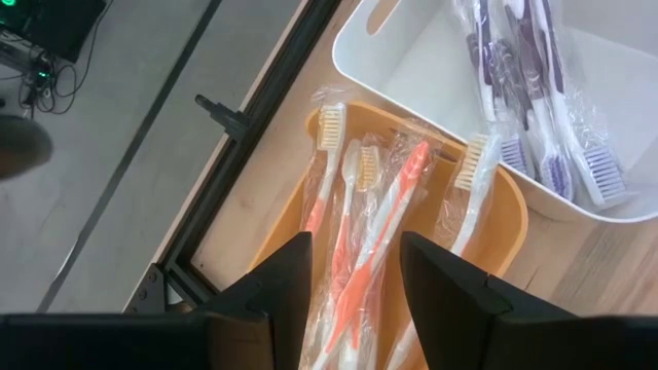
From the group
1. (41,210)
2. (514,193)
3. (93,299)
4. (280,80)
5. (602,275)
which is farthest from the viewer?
(41,210)

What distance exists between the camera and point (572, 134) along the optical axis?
0.18 meters

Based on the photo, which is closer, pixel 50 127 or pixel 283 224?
pixel 283 224

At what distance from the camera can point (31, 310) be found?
1.82 m

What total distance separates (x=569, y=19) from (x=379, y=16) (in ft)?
0.44

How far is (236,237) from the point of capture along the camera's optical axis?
31.6 centimetres

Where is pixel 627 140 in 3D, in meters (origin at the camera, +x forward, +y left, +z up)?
(0.211, -0.190, 0.031)

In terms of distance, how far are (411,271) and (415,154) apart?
102 millimetres

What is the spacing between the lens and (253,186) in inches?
12.58

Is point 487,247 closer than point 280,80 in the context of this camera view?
Yes

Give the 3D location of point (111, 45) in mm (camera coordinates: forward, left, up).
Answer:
(2053, 1368, 888)

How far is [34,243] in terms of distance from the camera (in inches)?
76.56

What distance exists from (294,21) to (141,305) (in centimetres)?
31.0

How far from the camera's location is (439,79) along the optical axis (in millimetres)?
266

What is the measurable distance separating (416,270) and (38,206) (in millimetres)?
2644

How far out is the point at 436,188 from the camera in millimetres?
183

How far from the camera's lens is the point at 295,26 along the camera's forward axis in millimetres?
320

